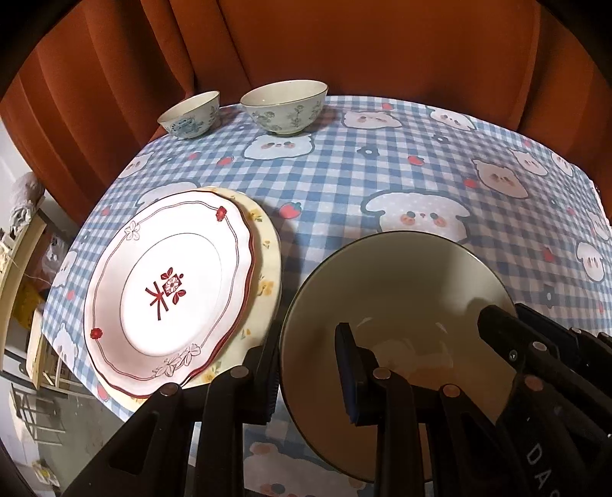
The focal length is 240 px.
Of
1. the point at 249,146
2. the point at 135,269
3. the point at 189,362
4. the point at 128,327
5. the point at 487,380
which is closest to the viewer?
the point at 487,380

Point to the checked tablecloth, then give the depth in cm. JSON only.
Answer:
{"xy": [344, 184], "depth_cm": 24.7}

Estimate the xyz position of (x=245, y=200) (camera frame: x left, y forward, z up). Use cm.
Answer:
(5.3, 18.8, 5.6)

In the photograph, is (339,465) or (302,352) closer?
(339,465)

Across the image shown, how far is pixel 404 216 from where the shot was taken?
0.713 feet

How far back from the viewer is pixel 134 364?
0.126 metres

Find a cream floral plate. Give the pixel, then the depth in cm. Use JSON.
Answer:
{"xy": [268, 268], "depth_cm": 15.1}

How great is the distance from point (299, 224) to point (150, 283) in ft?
0.492

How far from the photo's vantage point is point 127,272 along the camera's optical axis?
179mm

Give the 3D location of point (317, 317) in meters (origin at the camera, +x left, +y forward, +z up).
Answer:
(-0.005, 0.116, -0.025)

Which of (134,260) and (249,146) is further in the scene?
(249,146)

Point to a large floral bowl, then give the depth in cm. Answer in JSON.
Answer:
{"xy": [285, 107], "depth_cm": 24.0}

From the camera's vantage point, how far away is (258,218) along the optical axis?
175 mm

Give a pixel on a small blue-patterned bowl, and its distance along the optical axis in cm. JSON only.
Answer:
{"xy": [189, 115], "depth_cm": 28.8}

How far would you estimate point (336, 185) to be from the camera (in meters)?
0.247

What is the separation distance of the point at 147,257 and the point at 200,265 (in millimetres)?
69

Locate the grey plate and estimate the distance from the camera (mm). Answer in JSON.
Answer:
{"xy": [398, 291], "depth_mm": 132}

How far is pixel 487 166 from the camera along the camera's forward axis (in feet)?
0.843

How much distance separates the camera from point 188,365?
114 mm

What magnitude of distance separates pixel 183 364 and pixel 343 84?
514 mm

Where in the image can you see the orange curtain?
(344,46)

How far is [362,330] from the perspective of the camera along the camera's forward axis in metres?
0.136

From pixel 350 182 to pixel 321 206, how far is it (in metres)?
0.050
